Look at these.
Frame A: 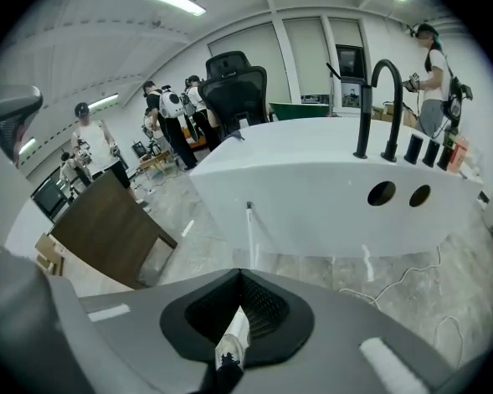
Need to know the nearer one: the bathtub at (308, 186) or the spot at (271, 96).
the bathtub at (308, 186)
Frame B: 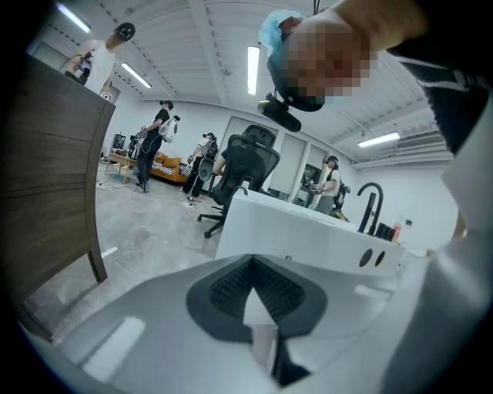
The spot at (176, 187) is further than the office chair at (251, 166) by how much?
167.4 centimeters
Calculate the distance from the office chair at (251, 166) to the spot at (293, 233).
82.8 centimeters
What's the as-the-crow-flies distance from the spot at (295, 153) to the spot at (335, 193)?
231.3 centimeters
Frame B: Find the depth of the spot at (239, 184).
106.1 centimeters
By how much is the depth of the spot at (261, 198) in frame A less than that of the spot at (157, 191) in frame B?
136.3 centimeters
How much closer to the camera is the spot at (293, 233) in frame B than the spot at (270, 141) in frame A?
49.9 centimeters
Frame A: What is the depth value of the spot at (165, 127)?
165.6 centimeters
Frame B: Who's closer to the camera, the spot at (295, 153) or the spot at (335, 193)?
the spot at (335, 193)
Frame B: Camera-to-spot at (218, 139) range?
322.2 centimeters
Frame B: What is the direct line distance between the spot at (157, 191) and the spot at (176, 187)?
94.4 centimeters
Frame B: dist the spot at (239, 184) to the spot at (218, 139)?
283.0 centimeters
